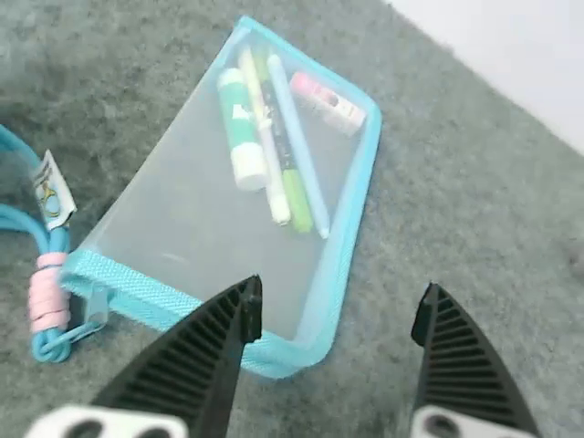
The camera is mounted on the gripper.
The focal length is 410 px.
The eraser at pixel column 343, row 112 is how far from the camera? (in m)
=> 0.314 m.
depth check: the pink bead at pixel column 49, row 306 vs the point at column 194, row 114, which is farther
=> I think the point at column 194, row 114.
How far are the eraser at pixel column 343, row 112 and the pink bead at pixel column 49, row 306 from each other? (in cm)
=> Best guess: 22.9 cm.
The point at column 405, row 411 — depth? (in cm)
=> I'd estimate 22.4 cm.
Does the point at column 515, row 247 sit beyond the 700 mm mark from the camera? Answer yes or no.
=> No.
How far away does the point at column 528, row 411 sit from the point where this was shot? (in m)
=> Its depth is about 0.080 m.
